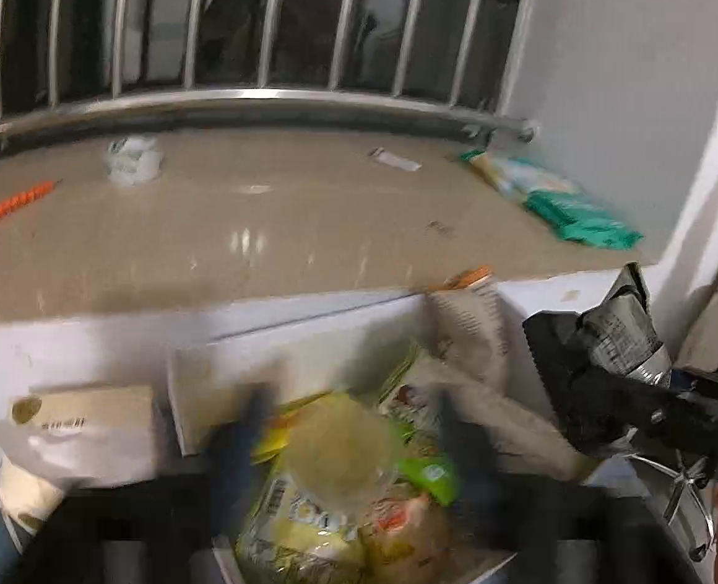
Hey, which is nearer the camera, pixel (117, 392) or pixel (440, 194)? Pixel (117, 392).
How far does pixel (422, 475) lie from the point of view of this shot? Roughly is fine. Around 0.23 m.
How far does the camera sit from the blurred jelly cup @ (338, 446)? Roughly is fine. Around 0.26 m.
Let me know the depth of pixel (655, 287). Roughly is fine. Around 0.58 m.
